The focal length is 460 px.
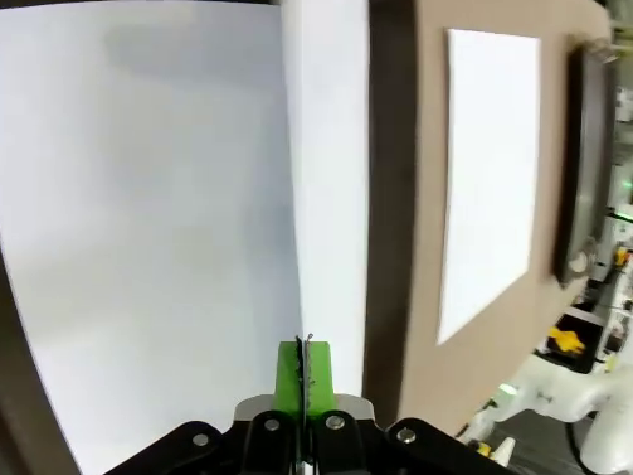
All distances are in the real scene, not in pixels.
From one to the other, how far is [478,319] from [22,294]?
18.19 inches

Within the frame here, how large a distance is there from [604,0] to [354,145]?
4.762m

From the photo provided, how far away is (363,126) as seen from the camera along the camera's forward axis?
0.916 feet

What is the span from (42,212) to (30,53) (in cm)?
6.5

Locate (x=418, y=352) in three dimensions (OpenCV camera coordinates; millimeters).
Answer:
(97, 108, 414)

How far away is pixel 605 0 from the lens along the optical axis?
133.26 inches

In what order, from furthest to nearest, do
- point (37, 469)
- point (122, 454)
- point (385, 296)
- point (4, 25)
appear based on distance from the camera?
point (385, 296)
point (122, 454)
point (37, 469)
point (4, 25)

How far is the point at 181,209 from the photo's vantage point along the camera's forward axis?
210 millimetres

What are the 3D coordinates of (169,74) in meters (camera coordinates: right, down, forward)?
(-0.065, -0.073, 0.187)

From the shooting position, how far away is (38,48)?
145 mm

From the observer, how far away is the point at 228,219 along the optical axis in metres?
0.230

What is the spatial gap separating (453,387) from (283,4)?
450 millimetres

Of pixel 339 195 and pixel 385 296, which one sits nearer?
pixel 339 195

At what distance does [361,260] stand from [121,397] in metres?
0.178

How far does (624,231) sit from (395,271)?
2358mm

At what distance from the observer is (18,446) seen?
173 mm

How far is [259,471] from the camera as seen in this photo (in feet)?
0.272

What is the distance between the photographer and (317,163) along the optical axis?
261 mm

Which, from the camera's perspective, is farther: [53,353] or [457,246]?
[457,246]

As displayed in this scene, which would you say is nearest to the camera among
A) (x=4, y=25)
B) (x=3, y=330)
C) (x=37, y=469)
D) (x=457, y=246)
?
(x=4, y=25)

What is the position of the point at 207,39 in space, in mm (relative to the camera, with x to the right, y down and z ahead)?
(-51, -93, 195)

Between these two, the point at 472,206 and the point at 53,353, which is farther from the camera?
the point at 472,206

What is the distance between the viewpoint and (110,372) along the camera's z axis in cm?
20.2
